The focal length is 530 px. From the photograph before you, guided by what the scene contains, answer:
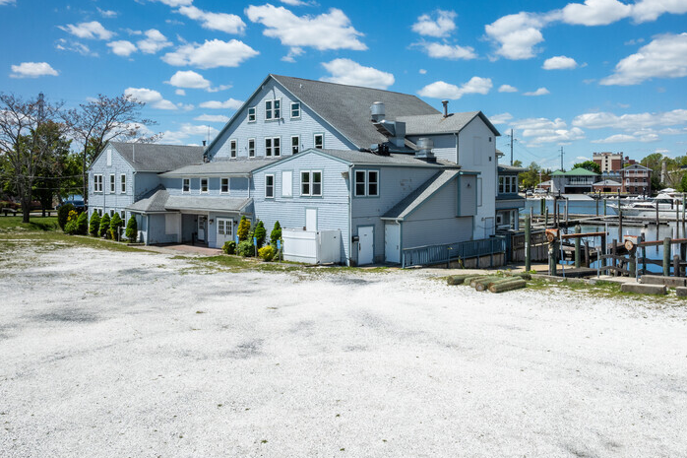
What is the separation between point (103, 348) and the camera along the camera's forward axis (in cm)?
1347

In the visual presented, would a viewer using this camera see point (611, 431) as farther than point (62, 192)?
No

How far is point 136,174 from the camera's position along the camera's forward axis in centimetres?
4195

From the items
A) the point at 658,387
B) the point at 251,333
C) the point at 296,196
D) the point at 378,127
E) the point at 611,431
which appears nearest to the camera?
the point at 611,431

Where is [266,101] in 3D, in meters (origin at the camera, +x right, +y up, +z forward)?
(-5.70, 9.47, 39.47)

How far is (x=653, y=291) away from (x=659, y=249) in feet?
134

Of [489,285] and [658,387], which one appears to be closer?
[658,387]

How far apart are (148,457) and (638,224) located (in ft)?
214

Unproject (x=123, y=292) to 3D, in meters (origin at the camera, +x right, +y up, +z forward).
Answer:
(-8.36, -2.38, 20.93)

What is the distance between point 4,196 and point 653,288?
83173 millimetres

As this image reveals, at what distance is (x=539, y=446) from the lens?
7970mm

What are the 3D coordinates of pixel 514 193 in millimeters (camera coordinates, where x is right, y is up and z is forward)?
(13392, 2787, 40564)

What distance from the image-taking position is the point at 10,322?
16.3 meters

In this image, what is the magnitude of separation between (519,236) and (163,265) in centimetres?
2248

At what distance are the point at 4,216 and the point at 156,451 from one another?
213 feet

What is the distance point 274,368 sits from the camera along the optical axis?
38.2ft

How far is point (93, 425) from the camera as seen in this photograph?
30.2 feet

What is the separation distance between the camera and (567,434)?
8306mm

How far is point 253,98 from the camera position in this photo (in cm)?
4040

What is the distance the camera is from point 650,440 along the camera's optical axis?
318 inches

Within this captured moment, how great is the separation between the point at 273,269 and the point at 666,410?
20.2 meters

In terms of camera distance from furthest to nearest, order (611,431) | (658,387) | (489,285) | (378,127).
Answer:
1. (378,127)
2. (489,285)
3. (658,387)
4. (611,431)

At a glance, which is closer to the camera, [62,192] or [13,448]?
[13,448]
